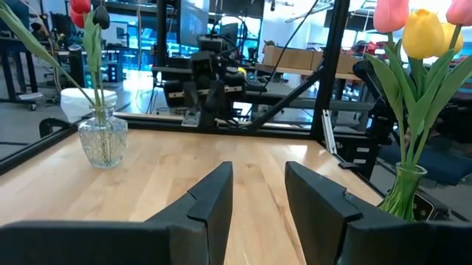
[INFO] fingertips to the yellow tulip at (423, 35) (cm): 24.1
[INFO] EE-frame vertical error the stem at (458, 29) (cm): up by 7.4
[INFO] the stem at (458, 29) side-to-side offset (cm): right by 20.4
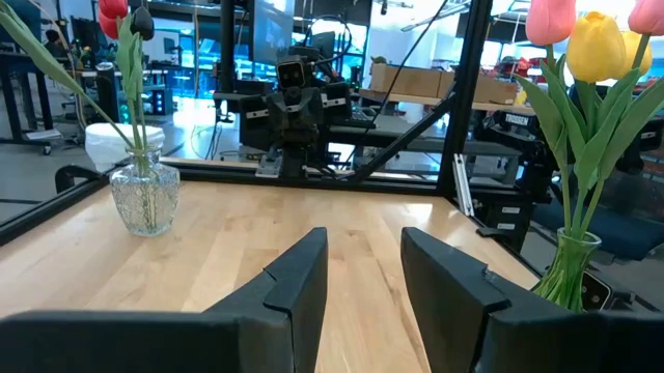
[INFO] fingertips to the stem at (646, 35) (cm): 27.0
[INFO] EE-frame vertical error the yellow tulip at (596, 47) (cm): up by 7.0
[INFO] the yellow tulip at (596, 47) side-to-side offset (cm): right by 16.9
